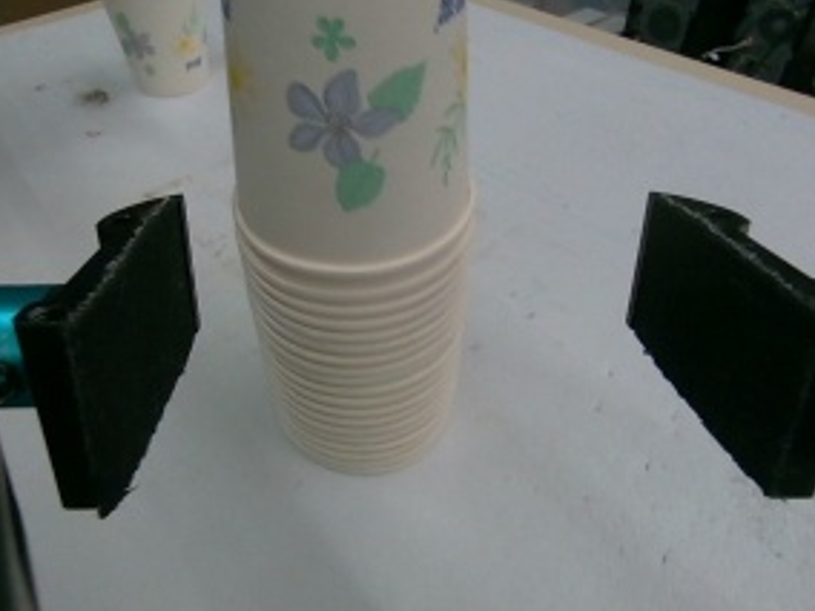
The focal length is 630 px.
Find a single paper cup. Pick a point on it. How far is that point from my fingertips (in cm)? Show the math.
Where the fingertips would meet: at (413, 302), depth ≈ 11.2 cm
Single paper cup: at (150, 18), depth ≈ 40.9 cm
Forward = object depth - fingertip depth = 40.9 - 11.2 = 29.7 cm
Right of the fingertips ≈ -14.9 cm
Down from the fingertips ≈ -16.9 cm
Distance = √(forward² + right² + down²) = √(29.7² + (-14.9)² + (-16.9)²) = 37.3 cm
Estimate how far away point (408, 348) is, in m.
0.184
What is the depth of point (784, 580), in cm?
19.5
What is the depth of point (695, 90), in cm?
43.5
